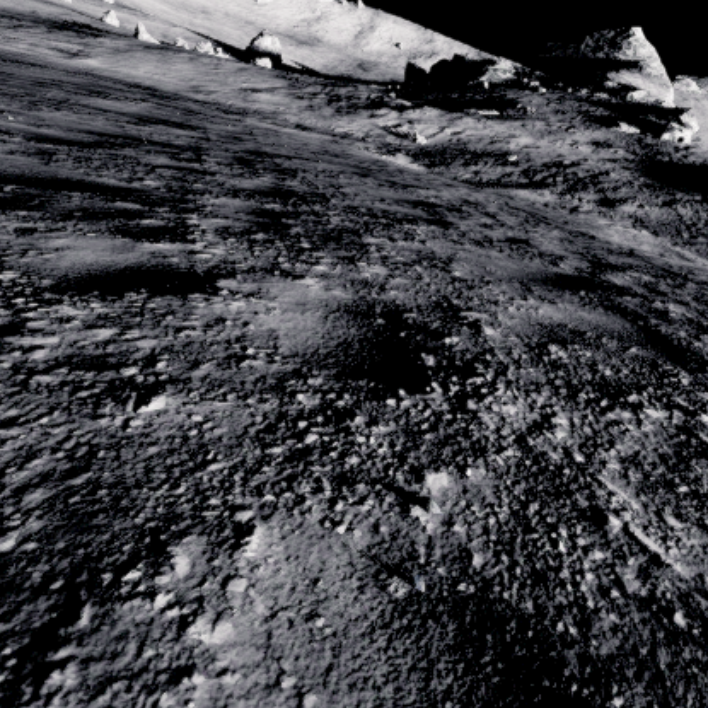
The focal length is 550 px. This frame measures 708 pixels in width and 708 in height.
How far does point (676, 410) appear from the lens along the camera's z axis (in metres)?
2.22

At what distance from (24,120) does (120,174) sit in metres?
2.95

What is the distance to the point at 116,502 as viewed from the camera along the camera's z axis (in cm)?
107

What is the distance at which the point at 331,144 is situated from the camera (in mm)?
17981

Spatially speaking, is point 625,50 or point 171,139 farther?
point 625,50

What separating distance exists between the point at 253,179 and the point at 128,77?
2189cm

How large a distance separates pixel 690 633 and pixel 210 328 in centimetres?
163

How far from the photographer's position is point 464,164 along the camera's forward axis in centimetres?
2421

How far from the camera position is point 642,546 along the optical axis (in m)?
1.25

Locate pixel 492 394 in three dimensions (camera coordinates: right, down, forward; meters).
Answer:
(0.51, 0.15, 1.95)

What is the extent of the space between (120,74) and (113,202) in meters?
25.6

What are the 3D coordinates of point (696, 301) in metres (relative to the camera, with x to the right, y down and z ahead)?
(3.79, -0.58, 5.69)

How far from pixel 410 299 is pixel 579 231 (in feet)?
35.6

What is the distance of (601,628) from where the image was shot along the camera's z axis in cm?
98

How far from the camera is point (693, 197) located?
78.3ft

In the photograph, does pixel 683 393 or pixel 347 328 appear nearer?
pixel 347 328

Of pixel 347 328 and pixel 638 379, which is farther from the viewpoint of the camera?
pixel 638 379

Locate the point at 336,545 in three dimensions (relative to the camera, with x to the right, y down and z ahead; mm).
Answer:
(-29, 371, 1067)

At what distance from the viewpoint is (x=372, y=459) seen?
1.38 metres

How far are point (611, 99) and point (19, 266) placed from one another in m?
61.1

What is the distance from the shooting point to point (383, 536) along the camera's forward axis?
43.9 inches

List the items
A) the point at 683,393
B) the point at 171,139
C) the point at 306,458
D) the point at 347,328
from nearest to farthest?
1. the point at 306,458
2. the point at 347,328
3. the point at 683,393
4. the point at 171,139

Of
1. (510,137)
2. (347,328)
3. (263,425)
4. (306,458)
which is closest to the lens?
(306,458)
